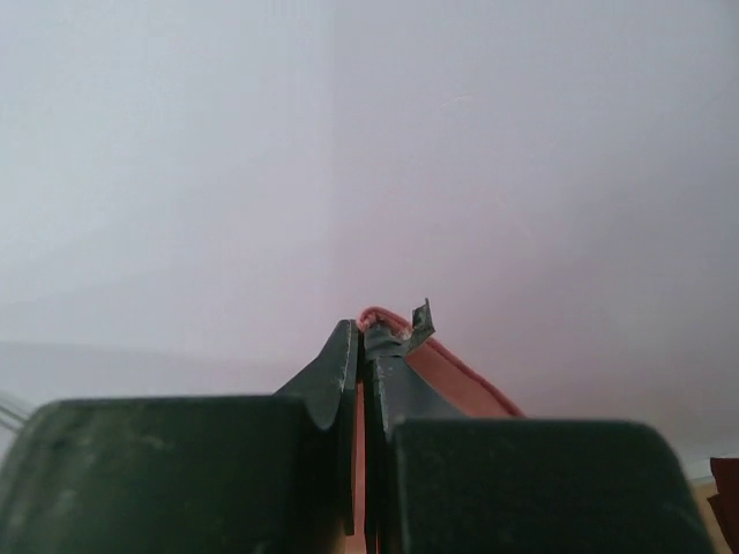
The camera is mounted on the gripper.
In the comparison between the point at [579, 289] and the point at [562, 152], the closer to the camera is the point at [562, 152].
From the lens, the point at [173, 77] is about 40 centimeters away.
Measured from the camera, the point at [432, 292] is 49 centimeters away.
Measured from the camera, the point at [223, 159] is 44 centimeters away.
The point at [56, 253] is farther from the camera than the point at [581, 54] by 23 centimeters.
